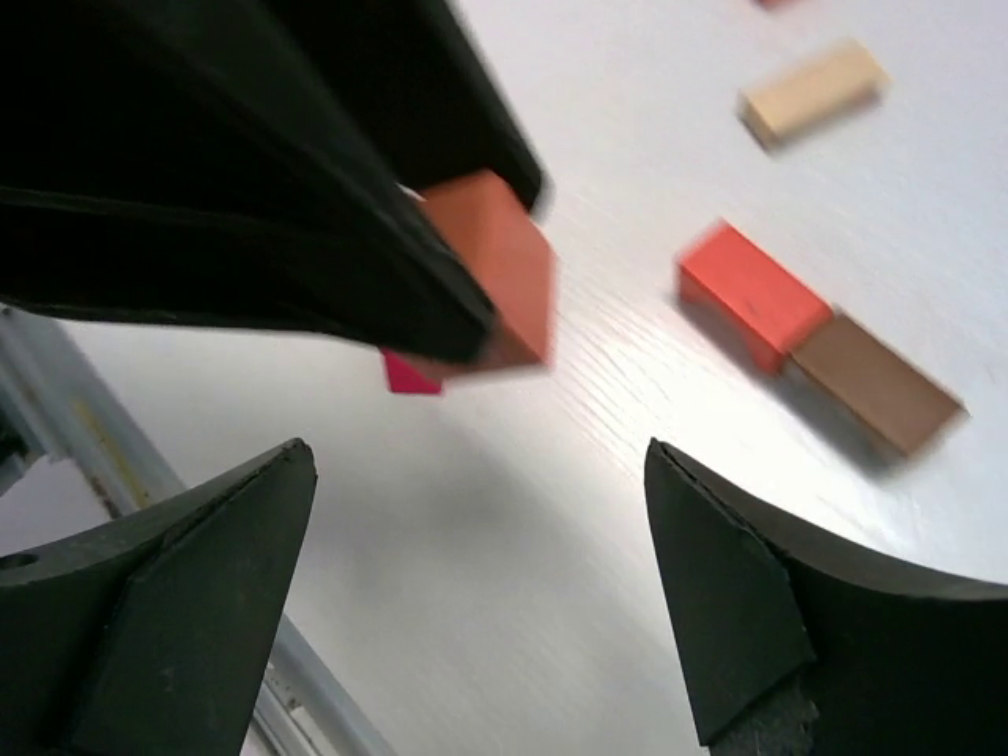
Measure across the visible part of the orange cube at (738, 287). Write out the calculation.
Actual size ≈ 6.1 cm
Edges: (693, 246), (801, 343)
Size in the image = √((801 − 693)² + (343 − 246)²) = 145 px
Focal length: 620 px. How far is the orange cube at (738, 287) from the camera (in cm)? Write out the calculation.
Depth = focal length × actual size / size in the image = 620 × 6.1 / 145 = 26.1 cm
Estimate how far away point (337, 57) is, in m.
0.11
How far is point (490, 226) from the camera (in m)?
0.12
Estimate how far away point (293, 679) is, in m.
0.28
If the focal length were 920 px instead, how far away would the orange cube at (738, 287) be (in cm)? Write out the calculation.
Depth = focal length × actual size / size in the image = 920 × 6.1 / 145 = 38.7 cm
